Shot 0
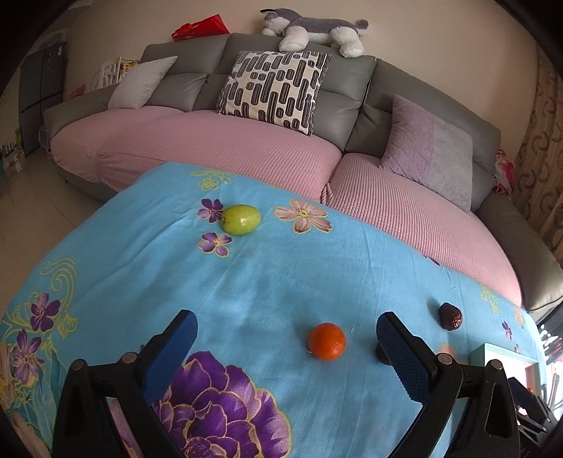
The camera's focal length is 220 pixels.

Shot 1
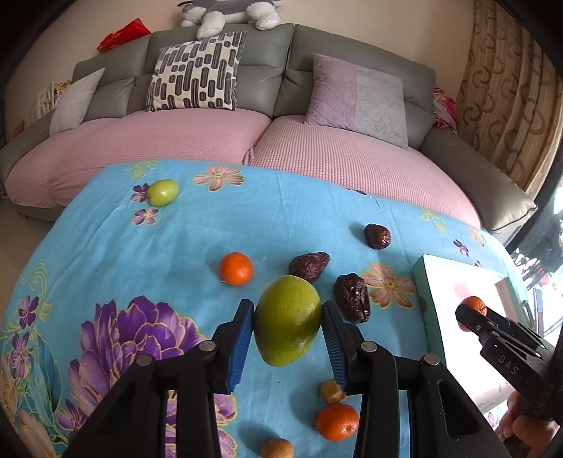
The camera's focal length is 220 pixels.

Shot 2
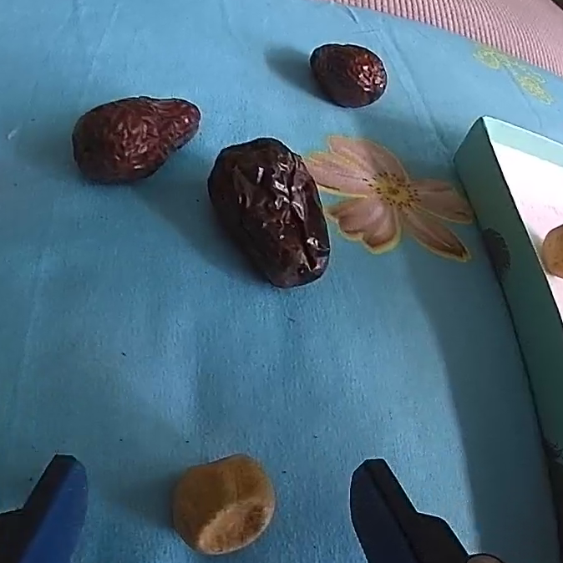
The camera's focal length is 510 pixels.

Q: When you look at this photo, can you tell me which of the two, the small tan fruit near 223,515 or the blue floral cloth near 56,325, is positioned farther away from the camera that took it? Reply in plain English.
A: The blue floral cloth is the more distant one.
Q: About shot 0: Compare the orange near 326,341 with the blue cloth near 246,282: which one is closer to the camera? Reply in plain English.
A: The orange sits closer.
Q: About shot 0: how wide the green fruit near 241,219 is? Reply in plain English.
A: Probably around 5.0 cm.
